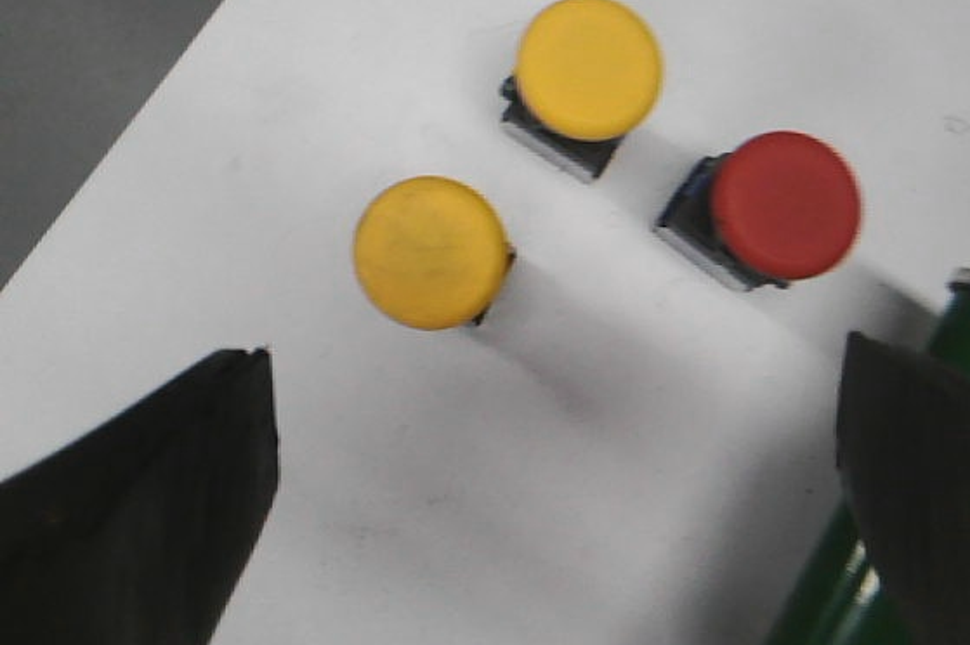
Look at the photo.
please estimate depth for the yellow button seen at <587, 75> 8.5 in
Does a 2 in opening suffice to grasp the red button seen at <785, 196> across its width? Yes
What's the yellow button seen at <587, 75>'s width? 1.5 in
please estimate depth for the red button seen at <785, 196> 8.5 in
